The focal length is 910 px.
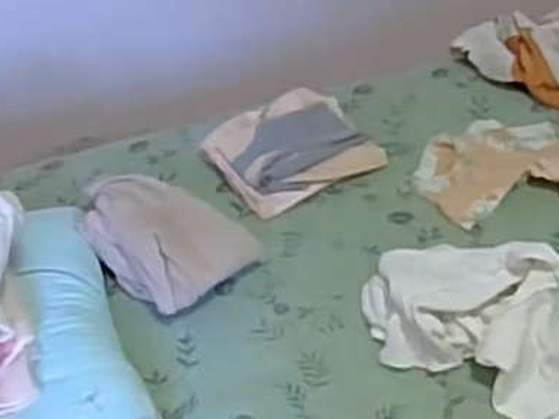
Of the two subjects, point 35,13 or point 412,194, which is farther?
point 35,13

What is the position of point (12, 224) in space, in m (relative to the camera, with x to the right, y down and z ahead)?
(-0.342, 0.019, 1.180)

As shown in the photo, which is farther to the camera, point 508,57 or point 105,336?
point 508,57

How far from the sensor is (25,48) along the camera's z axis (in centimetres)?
217.3

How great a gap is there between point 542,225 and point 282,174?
0.418m

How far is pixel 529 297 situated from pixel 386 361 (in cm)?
20.8

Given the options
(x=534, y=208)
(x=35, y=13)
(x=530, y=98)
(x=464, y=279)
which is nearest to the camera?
(x=464, y=279)

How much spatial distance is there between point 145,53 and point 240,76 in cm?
23.4

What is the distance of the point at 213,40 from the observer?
2.213m

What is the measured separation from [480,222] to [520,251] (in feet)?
0.691

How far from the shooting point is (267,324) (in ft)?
4.288

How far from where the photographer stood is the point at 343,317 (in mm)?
1299

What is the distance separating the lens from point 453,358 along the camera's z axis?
1204mm

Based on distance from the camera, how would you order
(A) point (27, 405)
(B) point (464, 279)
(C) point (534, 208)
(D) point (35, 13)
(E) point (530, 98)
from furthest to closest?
(D) point (35, 13)
(E) point (530, 98)
(C) point (534, 208)
(B) point (464, 279)
(A) point (27, 405)

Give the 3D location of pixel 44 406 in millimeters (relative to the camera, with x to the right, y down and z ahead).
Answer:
(-288, 242, 1122)

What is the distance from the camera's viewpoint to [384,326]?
4.097 feet

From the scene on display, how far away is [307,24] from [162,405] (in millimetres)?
1229

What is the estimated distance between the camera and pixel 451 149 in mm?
1531

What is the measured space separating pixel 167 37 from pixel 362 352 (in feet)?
3.944

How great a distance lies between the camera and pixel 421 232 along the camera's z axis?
1.417m

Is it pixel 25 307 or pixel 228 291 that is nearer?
pixel 25 307

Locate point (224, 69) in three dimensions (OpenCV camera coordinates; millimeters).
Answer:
(-134, -340, 2227)

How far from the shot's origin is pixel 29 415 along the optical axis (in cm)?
111.7
